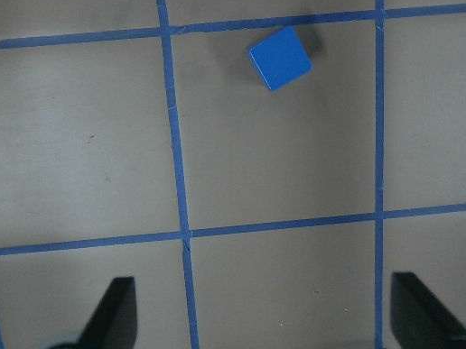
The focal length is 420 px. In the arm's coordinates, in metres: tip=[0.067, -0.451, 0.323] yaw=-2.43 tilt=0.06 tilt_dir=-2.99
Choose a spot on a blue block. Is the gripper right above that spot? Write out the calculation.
Blue block: at (280, 59)
Where the gripper would land: (225, 142)
Gap right in the picture ≈ 0.055 m
Gap up in the picture ≈ 0.091 m
Picture right, in the arm's axes = (cos(yaw), sin(yaw)) = (cos(-2.43), sin(-2.43)) = (-0.757, -0.653)
Picture up, in the arm's axes = (-sin(yaw), cos(yaw)) = (0.653, -0.757)
Move = gap right · picture right + gap up · picture up = 0.055 · (-0.757, -0.653) + 0.091 · (0.653, -0.757) = (0.018, -0.105) m
New position = tip + move = (0.067, -0.451) + (0.018, -0.105) = (0.085, -0.556) m
Distance to move = √(0.018² + (-0.105)²) = 0.107 m
Lined up (within 0.02 m)? 0.107 ≥ 0.02, so no
